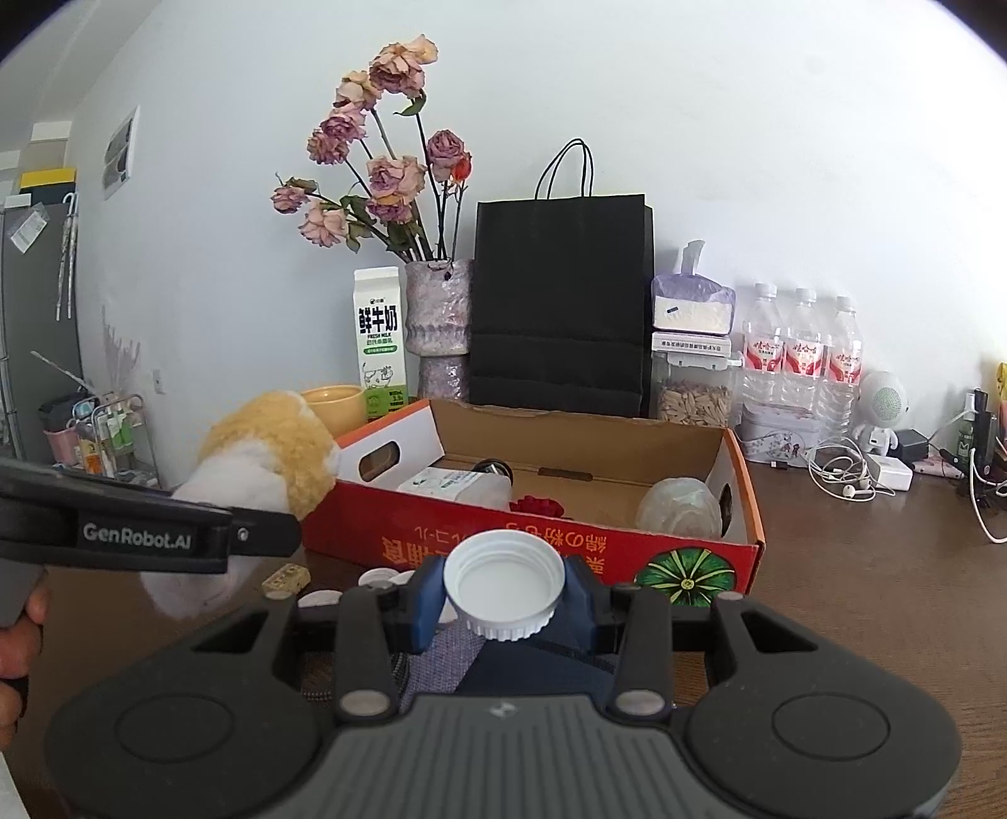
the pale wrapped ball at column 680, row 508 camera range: 305 mm
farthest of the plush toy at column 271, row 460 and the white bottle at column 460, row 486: The white bottle
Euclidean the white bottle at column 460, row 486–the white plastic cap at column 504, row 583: 243 mm
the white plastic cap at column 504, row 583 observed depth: 124 mm
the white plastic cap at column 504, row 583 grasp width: 31 mm
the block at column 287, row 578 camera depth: 296 mm
